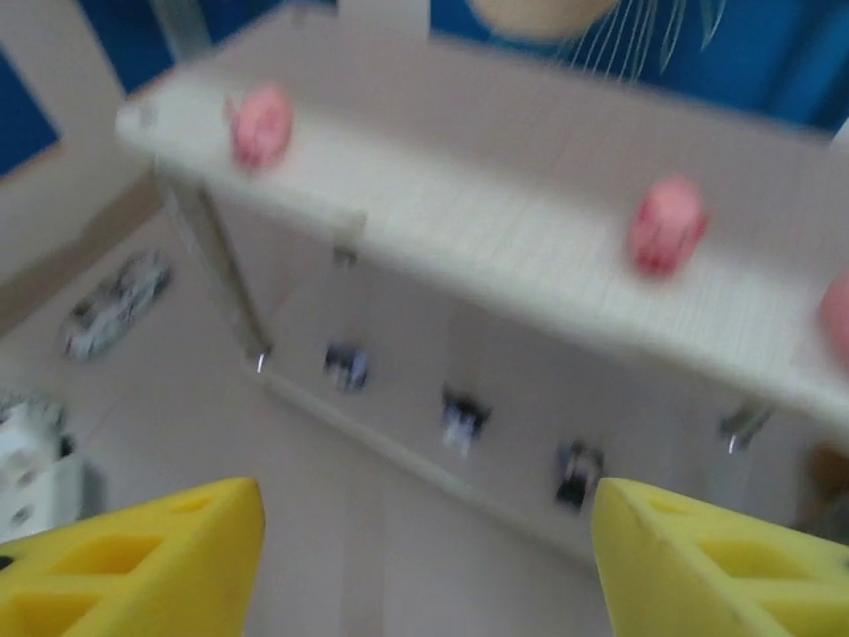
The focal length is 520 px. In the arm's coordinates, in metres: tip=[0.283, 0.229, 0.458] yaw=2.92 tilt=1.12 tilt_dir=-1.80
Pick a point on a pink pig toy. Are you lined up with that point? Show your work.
Pink pig toy: pixel (670, 224)
Where the gripper would land, going straight down: (424, 597)
Error right in the image ≈ 0.110 m
Error up in the image ≈ 0.145 m
Image right, in the arm's axes = (cos(yaw), sin(yaw)) = (cos(2.92), sin(2.92)) = (-0.976, 0.220)
Image up, in the arm's axes = (-sin(yaw), cos(yaw)) = (-0.220, -0.976)
Move = error right × image right + error up × image up = 0.110 × (-0.976, 0.220) + 0.145 × (-0.220, -0.976) = (-0.139, -0.117) m
New position = tip + move = (0.283, 0.229) + (-0.139, -0.117) = (0.144, 0.112) m
Distance to move = √((-0.139)² + (-0.117)²) = 0.182 m
Lined up (within 0.02 m)? 0.182 ≥ 0.02, so no
